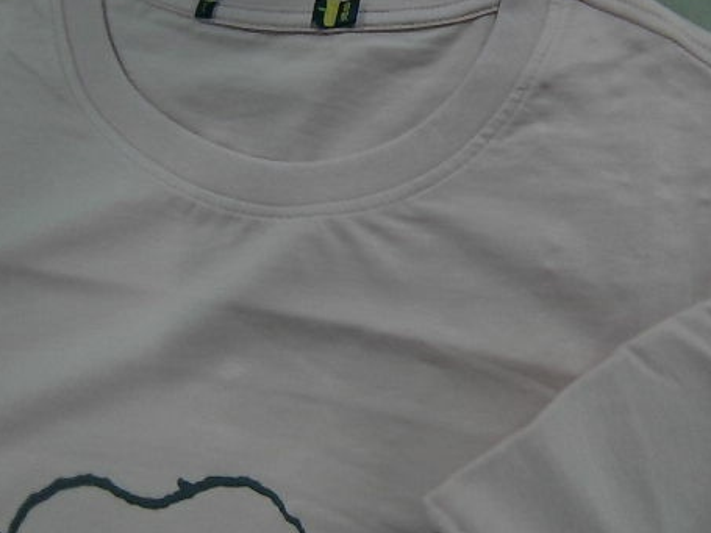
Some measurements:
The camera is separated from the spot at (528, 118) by 23.7 cm.
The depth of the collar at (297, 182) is 24.8 cm.
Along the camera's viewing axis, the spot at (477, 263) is 23.0 cm out.
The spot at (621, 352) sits 21.2 cm from the camera.
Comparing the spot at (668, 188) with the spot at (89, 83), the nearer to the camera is the spot at (668, 188).
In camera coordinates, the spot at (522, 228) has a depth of 23.0 cm.
